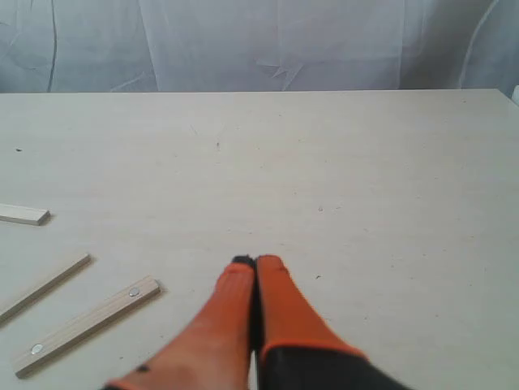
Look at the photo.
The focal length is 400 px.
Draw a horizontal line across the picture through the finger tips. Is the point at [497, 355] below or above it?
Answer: Below.
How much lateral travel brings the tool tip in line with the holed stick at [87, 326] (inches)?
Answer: Left by 5.0 in.
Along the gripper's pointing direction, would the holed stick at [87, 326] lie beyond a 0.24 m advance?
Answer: No.
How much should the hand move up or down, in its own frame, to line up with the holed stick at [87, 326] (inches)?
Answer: Down by 5.4 in.
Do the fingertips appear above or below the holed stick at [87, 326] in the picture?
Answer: Above.
